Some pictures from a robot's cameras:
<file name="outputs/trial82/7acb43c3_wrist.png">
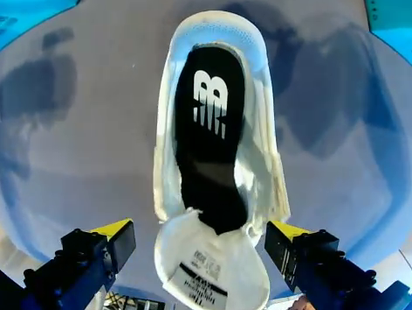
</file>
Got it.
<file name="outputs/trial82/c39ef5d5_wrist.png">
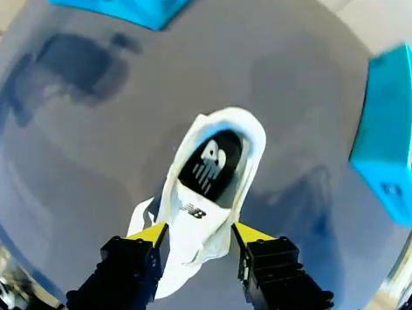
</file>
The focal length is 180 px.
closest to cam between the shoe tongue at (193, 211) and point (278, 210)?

the shoe tongue at (193, 211)

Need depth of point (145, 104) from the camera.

0.245 meters

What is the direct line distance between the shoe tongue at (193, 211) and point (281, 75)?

0.245 meters

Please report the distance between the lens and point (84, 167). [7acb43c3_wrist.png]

0.220 meters

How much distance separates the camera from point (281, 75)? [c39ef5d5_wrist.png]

0.260 meters

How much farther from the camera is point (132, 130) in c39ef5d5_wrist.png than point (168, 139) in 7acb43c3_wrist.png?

0.124 meters

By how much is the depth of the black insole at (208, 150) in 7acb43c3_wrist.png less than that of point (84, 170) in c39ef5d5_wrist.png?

0.070 meters

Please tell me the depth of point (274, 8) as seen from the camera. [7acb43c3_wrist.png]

0.146 meters

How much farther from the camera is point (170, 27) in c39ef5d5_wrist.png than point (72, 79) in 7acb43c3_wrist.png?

0.070 meters

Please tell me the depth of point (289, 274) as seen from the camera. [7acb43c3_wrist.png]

0.070 meters

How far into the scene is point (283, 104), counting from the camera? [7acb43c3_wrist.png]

0.190 meters

